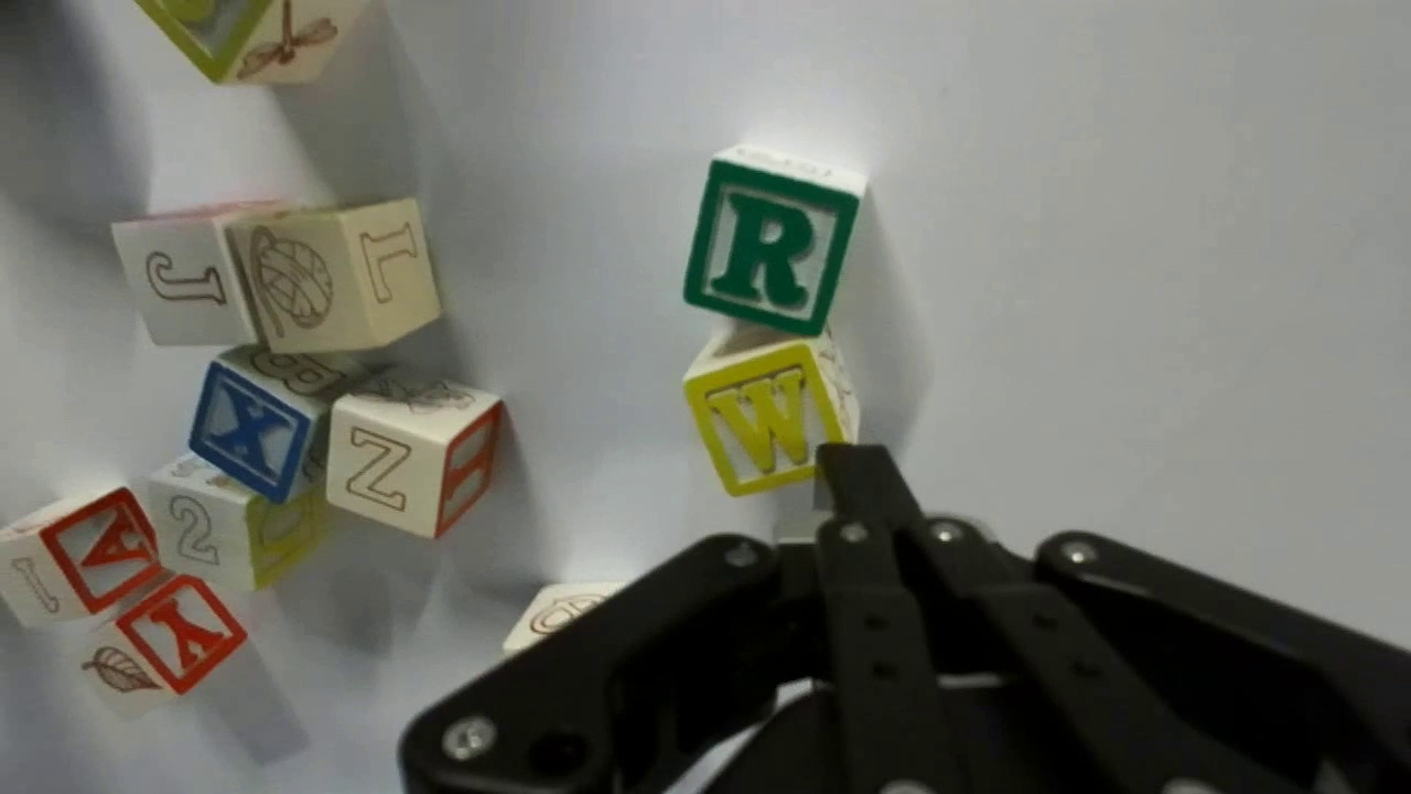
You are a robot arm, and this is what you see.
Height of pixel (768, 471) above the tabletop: 3.3 centimetres
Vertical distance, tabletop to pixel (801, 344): 3.3 centimetres
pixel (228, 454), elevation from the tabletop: 3.4 centimetres
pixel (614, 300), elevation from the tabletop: 0.0 centimetres
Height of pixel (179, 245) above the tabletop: 3.2 centimetres
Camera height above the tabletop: 19.3 centimetres
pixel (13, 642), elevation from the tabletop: 0.0 centimetres
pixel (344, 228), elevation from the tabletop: 3.0 centimetres
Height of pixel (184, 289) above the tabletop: 3.2 centimetres
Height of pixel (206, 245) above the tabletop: 3.2 centimetres
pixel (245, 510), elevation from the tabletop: 3.3 centimetres
